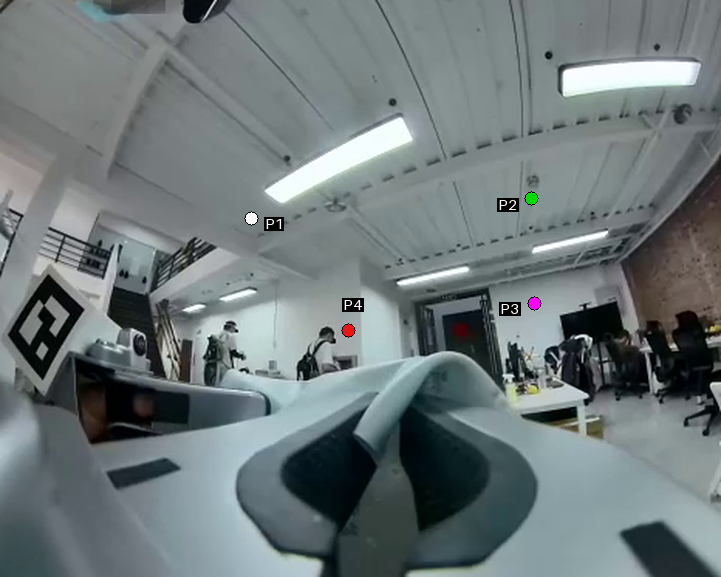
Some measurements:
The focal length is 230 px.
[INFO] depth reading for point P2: 7.9 ft
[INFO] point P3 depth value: 13.5 ft
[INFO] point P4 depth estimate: 12.0 ft
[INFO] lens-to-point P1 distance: 9.5 ft
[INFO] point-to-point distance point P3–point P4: 12.6 ft
